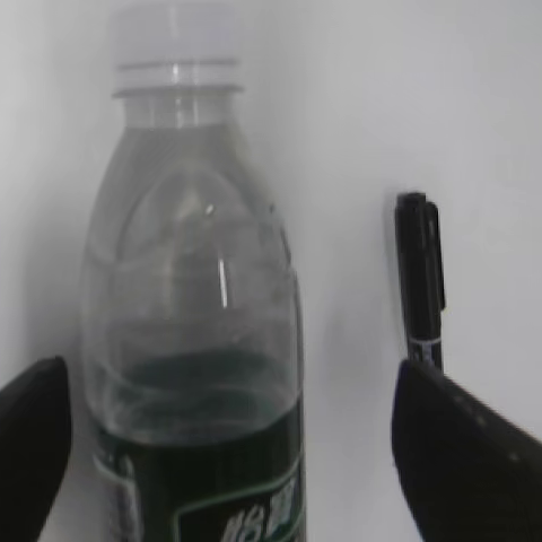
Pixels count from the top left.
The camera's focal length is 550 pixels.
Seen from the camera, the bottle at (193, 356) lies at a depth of 5.0 inches.
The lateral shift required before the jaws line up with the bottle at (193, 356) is 0.3 inches left.
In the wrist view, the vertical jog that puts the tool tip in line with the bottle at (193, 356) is 0.3 inches up.
